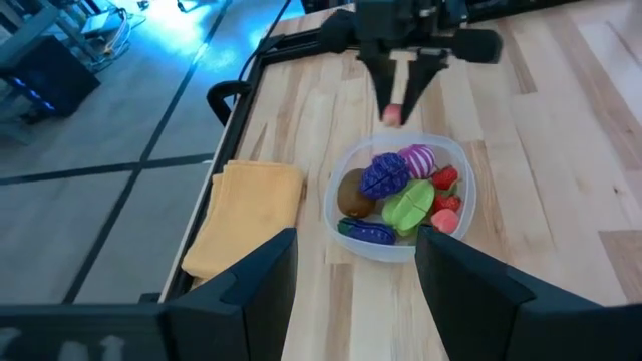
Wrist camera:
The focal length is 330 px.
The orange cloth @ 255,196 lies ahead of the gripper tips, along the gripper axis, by 0.340 m.
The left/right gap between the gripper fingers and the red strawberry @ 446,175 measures 0.138 m right.
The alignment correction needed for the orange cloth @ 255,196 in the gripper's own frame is 0.111 m left and 0.122 m down.
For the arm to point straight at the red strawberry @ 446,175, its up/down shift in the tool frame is 0.070 m down.
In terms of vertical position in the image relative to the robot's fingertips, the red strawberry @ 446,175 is further up.
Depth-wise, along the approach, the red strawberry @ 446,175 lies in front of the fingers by 0.278 m.
